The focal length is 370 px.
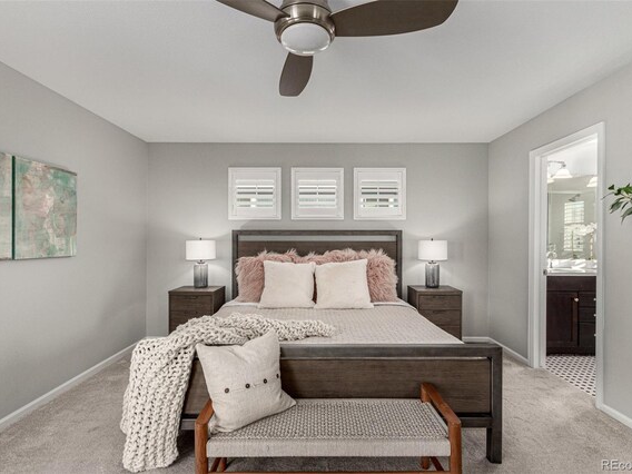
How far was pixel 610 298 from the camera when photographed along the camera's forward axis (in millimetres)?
2705

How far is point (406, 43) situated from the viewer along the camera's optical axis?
229cm

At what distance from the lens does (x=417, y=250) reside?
182 inches

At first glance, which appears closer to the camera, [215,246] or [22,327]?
[22,327]

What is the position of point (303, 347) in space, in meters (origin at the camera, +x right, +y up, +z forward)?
(-0.07, -0.64, 2.12)

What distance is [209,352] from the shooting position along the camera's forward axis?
74.2 inches

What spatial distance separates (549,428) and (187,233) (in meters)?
4.07

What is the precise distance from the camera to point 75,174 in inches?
130

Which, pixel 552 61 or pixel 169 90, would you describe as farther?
pixel 169 90

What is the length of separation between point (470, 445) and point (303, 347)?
125cm

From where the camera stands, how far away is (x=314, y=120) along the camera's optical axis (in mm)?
3768

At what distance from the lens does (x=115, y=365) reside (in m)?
3.81

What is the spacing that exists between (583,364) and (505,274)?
115cm

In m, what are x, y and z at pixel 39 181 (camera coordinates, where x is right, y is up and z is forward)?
(-2.14, 0.43, 2.86)

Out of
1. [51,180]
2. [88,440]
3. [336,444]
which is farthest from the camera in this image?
[51,180]

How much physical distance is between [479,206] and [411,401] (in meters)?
3.27

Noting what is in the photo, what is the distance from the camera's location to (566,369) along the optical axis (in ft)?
11.9

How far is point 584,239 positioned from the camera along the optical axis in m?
4.66

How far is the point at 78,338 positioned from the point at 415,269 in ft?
12.1

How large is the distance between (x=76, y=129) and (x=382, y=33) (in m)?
2.94

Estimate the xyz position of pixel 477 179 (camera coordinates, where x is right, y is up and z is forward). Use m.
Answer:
(2.04, 0.72, 4.63)

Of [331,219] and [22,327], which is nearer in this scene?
[22,327]

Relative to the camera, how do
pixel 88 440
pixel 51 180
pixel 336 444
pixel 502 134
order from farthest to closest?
pixel 502 134 > pixel 51 180 > pixel 88 440 > pixel 336 444
